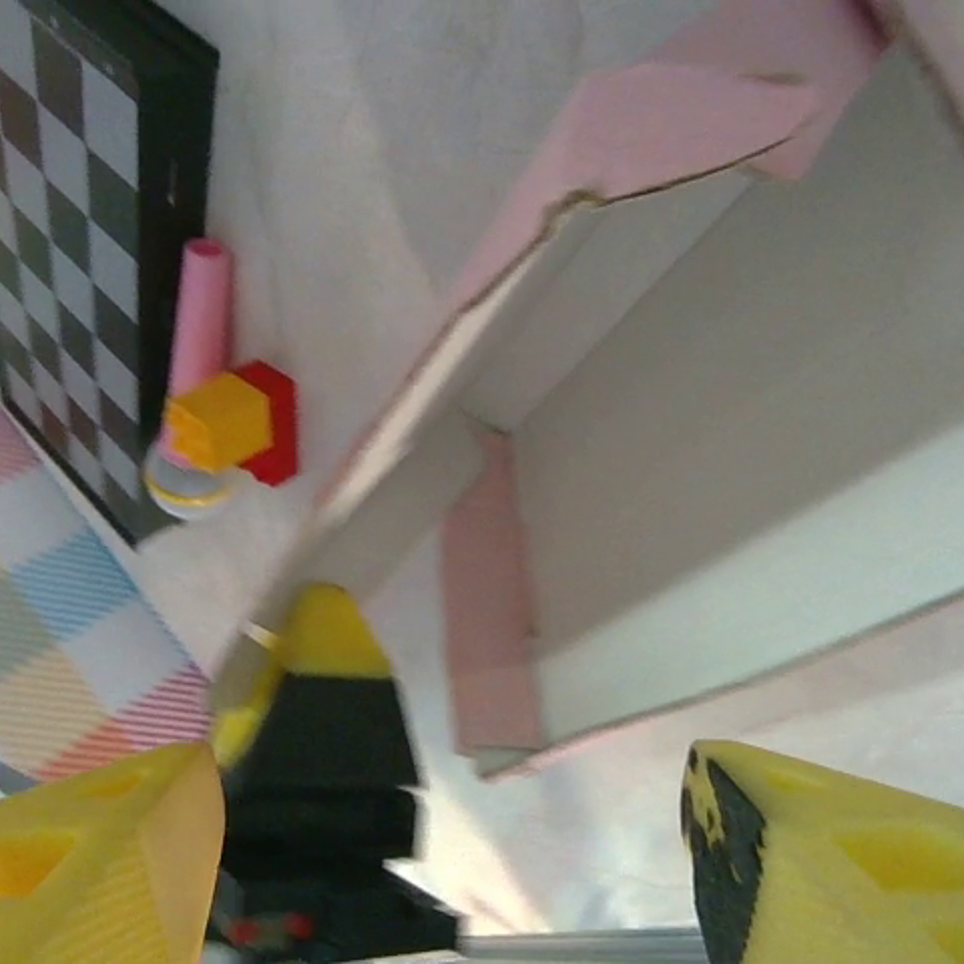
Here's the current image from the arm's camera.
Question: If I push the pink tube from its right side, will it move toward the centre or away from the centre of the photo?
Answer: Away from the centre

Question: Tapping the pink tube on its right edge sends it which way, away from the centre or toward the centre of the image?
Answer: Away from the centre

